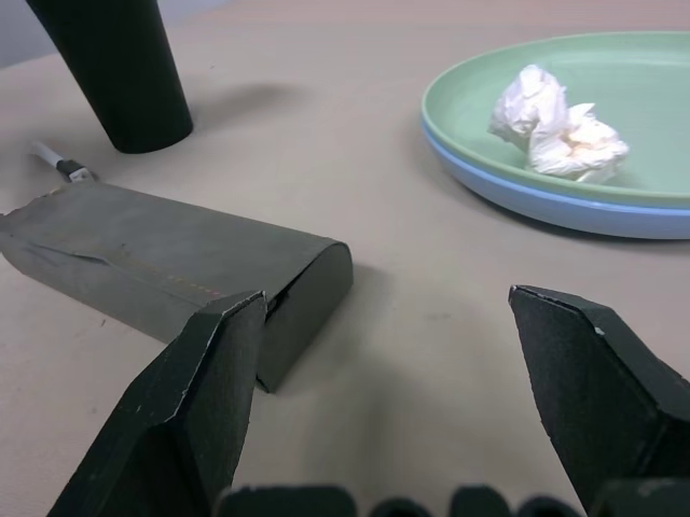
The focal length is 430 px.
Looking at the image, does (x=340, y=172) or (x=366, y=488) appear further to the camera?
(x=340, y=172)

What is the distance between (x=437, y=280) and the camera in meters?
0.163

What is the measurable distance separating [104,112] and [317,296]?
230 millimetres

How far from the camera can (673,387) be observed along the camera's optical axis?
0.061 m

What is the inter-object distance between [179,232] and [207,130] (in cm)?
17.9

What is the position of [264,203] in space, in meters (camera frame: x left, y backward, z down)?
(0.040, -0.220, -0.029)

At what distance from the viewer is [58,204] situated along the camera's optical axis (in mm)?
191

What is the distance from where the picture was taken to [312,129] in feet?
0.937

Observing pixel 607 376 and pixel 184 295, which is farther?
pixel 184 295

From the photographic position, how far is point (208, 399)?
0.067m

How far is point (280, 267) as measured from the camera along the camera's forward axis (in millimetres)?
136

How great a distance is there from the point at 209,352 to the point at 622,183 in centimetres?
19.3

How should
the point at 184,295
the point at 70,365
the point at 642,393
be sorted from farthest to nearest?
the point at 70,365
the point at 184,295
the point at 642,393

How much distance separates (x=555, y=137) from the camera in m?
0.155

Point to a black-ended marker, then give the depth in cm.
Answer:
(53, 161), 28.9 cm

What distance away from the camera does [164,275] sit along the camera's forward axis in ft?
0.457

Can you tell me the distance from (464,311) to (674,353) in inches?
2.44

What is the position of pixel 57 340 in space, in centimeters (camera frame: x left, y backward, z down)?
(11.2, -16.5, 3.2)
